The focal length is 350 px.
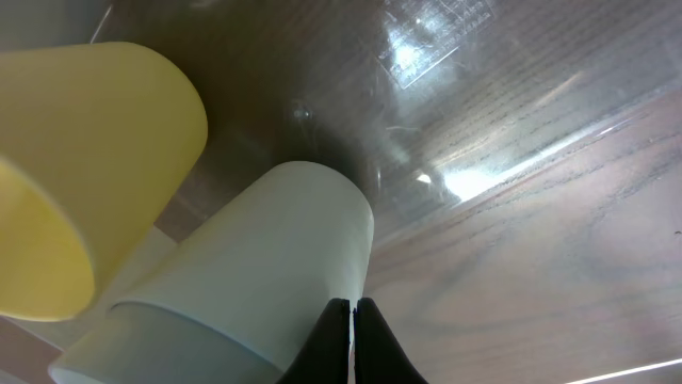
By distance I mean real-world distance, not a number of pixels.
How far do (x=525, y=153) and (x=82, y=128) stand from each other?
152 millimetres

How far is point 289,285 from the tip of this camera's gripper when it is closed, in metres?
0.016

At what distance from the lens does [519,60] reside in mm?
124

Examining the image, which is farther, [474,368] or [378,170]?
[474,368]

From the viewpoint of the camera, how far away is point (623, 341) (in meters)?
0.198

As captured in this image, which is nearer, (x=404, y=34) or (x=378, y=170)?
(x=404, y=34)

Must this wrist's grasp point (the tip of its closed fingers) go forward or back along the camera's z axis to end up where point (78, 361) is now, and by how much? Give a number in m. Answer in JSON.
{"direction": "back", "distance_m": 0.020}

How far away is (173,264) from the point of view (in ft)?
0.310

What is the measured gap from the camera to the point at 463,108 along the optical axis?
0.137 meters

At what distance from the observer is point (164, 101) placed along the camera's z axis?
120 mm

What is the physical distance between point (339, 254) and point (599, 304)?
0.521ft

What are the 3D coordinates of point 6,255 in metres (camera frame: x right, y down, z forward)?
(-0.110, 0.020, 0.112)

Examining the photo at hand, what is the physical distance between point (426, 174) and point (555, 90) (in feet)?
0.192

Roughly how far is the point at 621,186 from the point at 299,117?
0.139 metres

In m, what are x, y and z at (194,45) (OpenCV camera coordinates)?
(-0.060, -0.059, 0.138)

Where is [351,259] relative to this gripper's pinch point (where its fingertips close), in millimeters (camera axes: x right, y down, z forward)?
(4, -10, 29)

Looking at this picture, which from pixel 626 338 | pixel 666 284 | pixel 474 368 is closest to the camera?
pixel 666 284

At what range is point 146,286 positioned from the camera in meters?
0.087

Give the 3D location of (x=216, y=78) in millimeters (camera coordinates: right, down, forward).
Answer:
(-53, -48, 145)

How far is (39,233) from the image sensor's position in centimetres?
11.8

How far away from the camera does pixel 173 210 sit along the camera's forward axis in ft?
0.634

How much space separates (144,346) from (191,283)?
0.017 meters

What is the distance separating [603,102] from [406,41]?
7.7cm

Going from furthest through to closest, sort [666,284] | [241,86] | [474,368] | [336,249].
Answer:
1. [474,368]
2. [666,284]
3. [241,86]
4. [336,249]

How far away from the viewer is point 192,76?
146mm

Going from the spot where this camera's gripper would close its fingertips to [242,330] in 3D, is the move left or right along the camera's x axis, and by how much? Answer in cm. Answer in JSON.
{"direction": "left", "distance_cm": 2.3}

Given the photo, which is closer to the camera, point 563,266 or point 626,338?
point 563,266
